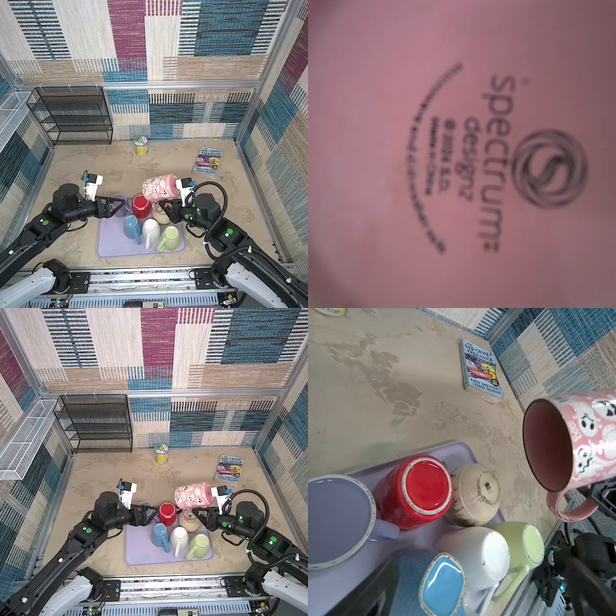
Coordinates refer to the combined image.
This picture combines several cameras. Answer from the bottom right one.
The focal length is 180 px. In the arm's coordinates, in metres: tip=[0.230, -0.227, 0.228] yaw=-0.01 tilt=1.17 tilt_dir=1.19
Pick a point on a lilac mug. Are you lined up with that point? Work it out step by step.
Lilac mug: at (318, 520)
Spot straight below the gripper: (368, 564)
Offset right in the image: about -0.068 m
Offset up in the image: about 0.027 m
Image right, in the arm's axes = (cos(yaw), sin(yaw)) = (cos(-0.01), sin(-0.01)) = (1.000, -0.010)
Image up, in the arm's axes = (-sin(yaw), cos(yaw)) = (0.010, 1.000)
Move = offset right * image right + offset up * image up = -0.068 * (1.000, -0.010) + 0.027 * (0.010, 1.000) = (-0.068, 0.028) m
Target = tip + move = (0.230, -0.227) + (-0.068, 0.028) = (0.162, -0.199) m
Distance to move = sqrt((-0.068)^2 + 0.028^2) = 0.074 m
Lined up (within 0.02 m)? 0.074 >= 0.02, so no
